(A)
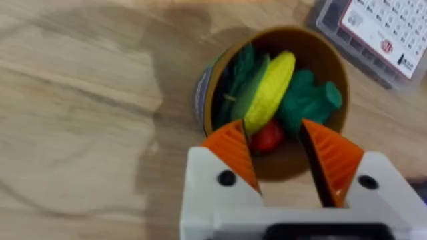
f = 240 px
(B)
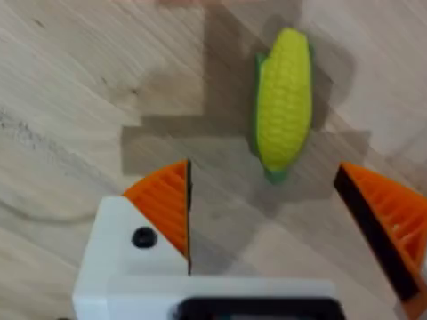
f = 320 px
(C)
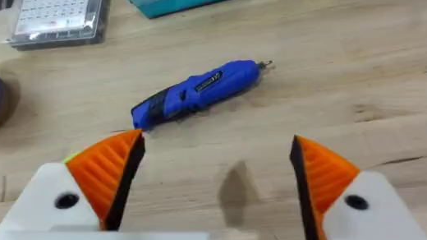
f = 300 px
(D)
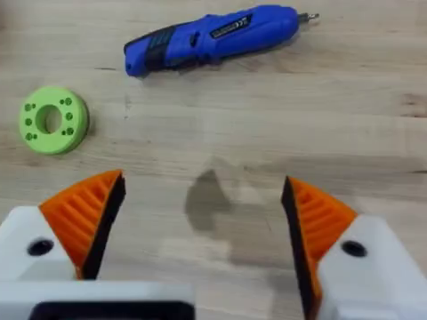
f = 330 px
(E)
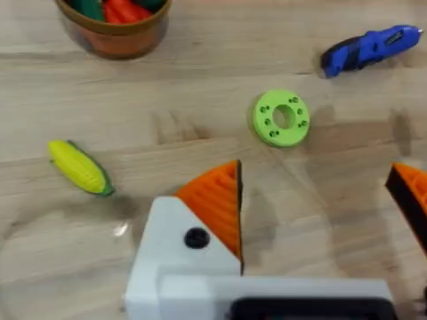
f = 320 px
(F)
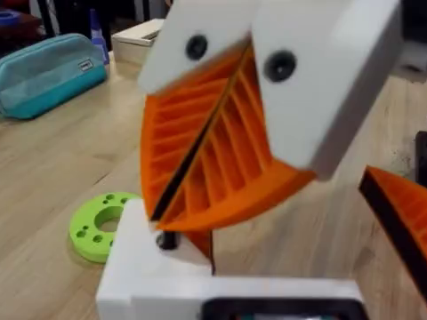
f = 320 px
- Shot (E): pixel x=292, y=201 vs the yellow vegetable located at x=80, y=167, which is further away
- pixel x=292, y=201
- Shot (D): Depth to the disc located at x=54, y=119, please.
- about 41.8 centimeters
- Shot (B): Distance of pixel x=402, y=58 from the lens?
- about 22.7 centimeters
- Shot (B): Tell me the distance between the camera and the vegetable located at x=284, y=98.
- about 19.9 centimeters
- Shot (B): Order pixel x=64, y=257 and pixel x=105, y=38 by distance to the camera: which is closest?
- pixel x=105, y=38
